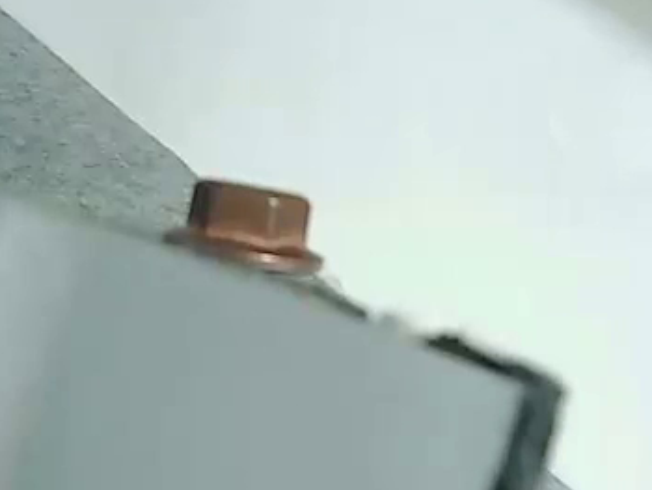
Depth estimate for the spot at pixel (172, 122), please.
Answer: Roughly 0.531 meters
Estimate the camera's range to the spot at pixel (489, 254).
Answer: Roughly 0.462 meters
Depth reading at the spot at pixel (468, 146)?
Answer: Roughly 0.458 meters
